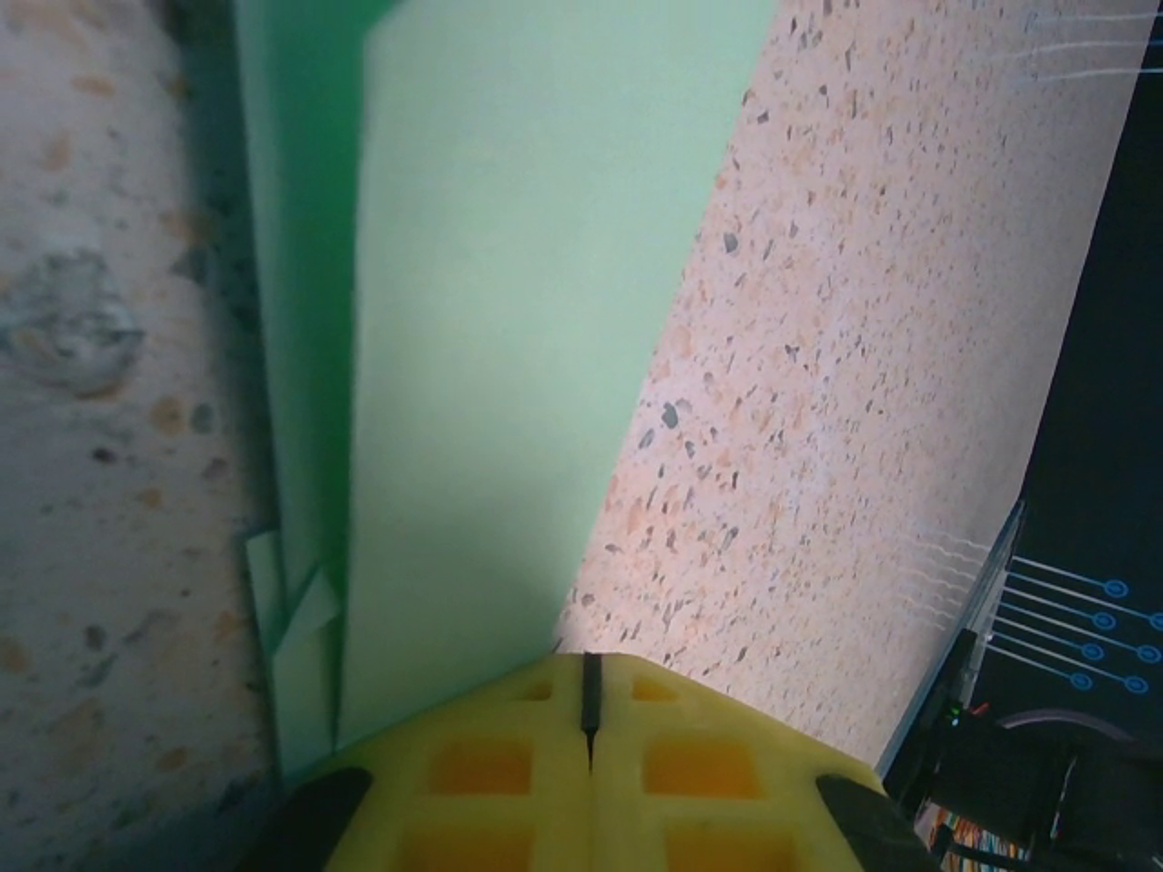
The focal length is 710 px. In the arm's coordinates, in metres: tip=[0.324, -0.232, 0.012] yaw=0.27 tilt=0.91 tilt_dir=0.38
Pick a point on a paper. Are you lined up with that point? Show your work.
Paper: pixel (489, 329)
Going straight down, the gripper lands at: (560, 677)
Error right in the image ≈ -0.013 m
Error up in the image ≈ 0.051 m
Image right, in the arm's axes = (cos(yaw), sin(yaw)) = (cos(0.27), sin(0.27)) = (0.964, 0.267)
Image up, in the arm's axes = (-sin(yaw), cos(yaw)) = (-0.267, 0.964)
Move = error right * image right + error up * image up = -0.013 * (0.964, 0.267) + 0.051 * (-0.267, 0.964) = (-0.026, 0.046) m
New position = tip + move = (0.324, -0.232) + (-0.026, 0.046) = (0.298, -0.186) m
Length of the move = sqrt((-0.026)^2 + 0.046^2) = 0.053 m
Lined up (within 0.02 m)? 0.053 >= 0.02, so no
